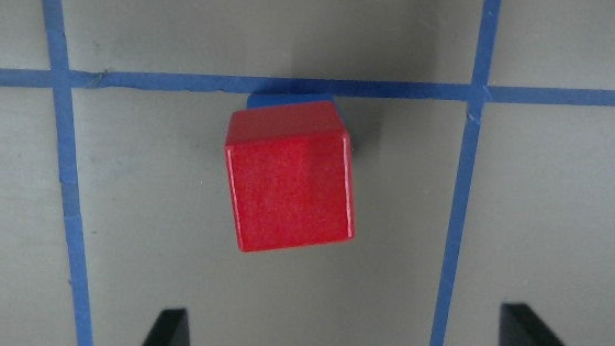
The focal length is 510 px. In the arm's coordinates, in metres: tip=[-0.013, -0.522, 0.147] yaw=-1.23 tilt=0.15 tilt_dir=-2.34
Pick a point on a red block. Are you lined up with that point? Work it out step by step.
Red block: at (287, 152)
Where the gripper would land: (322, 238)
Gap right in the image ≈ -0.013 m
Gap up in the image ≈ 0.039 m
Image right, in the arm's axes = (cos(yaw), sin(yaw)) = (cos(-1.23), sin(-1.23)) = (0.334, -0.942)
Image up, in the arm's axes = (-sin(yaw), cos(yaw)) = (0.942, 0.334)
Move = gap right * image right + gap up * image up = -0.013 * (0.334, -0.942) + 0.039 * (0.942, 0.334) = (0.032, 0.025) m
Target = tip + move = (-0.013, -0.522) + (0.032, 0.025) = (0.019, -0.497) m
Distance to move = sqrt(0.032^2 + 0.025^2) = 0.041 m
Lined up (within 0.02 m)? 0.041 >= 0.02, so no
